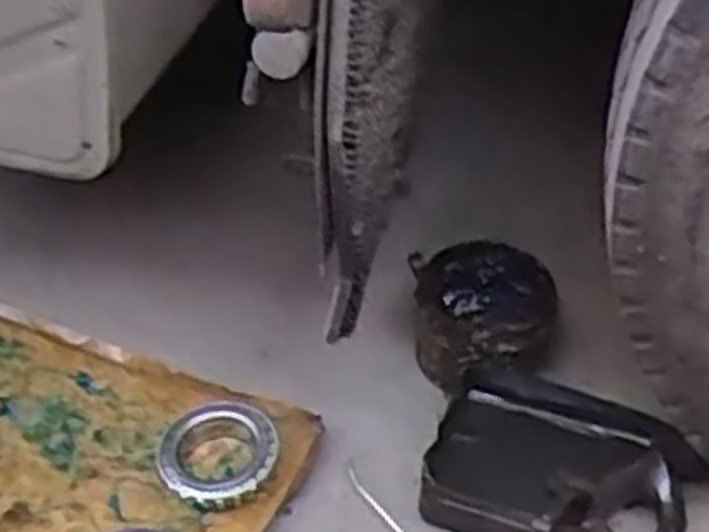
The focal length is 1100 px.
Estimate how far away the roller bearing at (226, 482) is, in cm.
131.9
